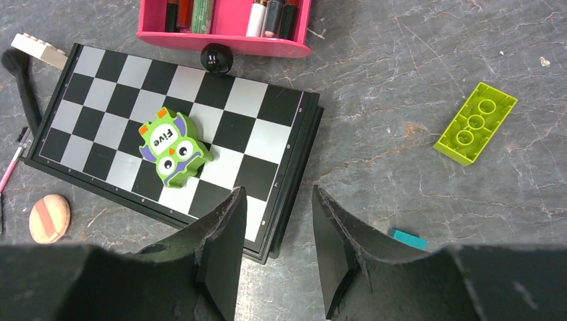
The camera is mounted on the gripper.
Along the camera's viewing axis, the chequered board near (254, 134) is 0.270 m out.
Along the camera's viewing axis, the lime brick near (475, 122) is 0.246 m out.
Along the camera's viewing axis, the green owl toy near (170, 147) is 0.268 m out.
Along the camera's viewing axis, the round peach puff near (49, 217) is 0.347 m out.
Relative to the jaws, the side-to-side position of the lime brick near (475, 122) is 0.168 m right.
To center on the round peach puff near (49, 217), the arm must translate left.
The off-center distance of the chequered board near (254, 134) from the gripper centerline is 0.024 m left.
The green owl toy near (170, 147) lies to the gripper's left.
